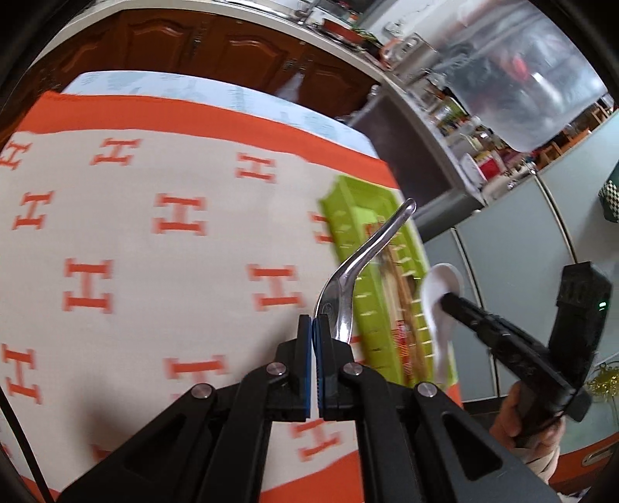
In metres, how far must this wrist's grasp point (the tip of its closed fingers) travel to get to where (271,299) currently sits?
0.09

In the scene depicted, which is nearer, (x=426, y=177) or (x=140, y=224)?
(x=140, y=224)

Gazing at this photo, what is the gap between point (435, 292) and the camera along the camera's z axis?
0.579 ft

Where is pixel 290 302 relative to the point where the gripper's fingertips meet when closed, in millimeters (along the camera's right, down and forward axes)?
(-17, 4, 91)

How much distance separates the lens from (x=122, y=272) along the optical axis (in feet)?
0.48

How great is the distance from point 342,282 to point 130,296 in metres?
0.16

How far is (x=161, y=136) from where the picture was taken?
0.693 ft

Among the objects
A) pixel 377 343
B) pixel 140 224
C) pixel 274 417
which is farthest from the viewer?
pixel 377 343

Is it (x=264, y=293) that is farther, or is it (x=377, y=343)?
(x=377, y=343)

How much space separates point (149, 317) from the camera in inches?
5.85

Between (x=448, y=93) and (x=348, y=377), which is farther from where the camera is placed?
(x=448, y=93)

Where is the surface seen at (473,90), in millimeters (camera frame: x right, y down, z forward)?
(799, -829, 703)

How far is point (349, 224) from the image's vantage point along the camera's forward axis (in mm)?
267

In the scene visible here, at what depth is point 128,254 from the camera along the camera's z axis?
0.15 m

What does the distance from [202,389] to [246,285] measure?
0.473ft

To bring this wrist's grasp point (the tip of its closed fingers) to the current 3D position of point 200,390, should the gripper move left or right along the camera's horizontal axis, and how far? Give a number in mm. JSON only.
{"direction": "left", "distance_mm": 35}

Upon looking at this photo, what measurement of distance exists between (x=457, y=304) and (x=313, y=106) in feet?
3.37

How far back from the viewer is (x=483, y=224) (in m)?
0.55

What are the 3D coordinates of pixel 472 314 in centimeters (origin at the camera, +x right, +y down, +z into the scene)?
(12.7, 4.1, 14.9)

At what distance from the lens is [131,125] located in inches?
7.54

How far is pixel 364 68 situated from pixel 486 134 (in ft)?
1.83

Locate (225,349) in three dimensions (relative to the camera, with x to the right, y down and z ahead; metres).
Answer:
(-0.066, 0.069, 0.172)

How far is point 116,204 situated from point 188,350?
146mm

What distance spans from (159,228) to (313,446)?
9.45 inches

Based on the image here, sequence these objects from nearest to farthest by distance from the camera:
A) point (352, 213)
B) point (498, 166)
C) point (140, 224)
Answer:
point (140, 224)
point (352, 213)
point (498, 166)

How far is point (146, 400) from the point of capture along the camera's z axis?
12.1cm

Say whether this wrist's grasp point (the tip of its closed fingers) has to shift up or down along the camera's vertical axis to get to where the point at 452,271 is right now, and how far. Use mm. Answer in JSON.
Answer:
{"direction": "up", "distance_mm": 27}
